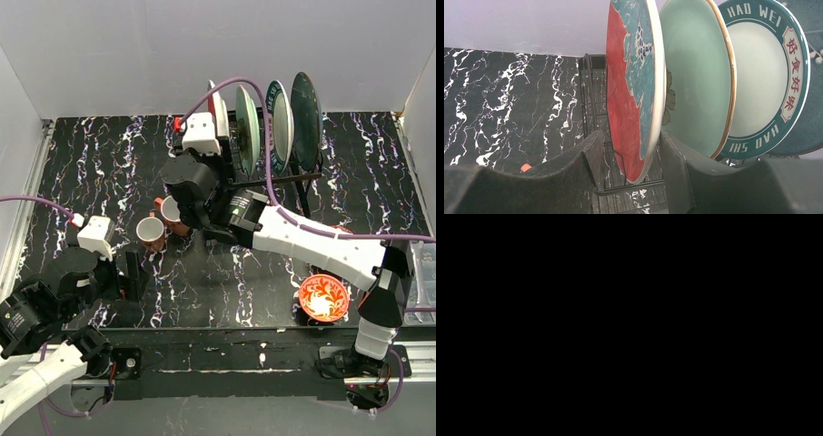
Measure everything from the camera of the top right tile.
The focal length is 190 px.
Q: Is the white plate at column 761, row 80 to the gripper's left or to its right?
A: right
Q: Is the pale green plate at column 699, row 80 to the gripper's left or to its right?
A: right
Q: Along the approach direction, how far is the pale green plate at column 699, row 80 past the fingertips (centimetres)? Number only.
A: 5.9
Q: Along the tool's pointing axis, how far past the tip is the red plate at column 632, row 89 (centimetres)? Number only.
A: 4.9
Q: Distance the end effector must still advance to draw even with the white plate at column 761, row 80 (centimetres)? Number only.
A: 7.9
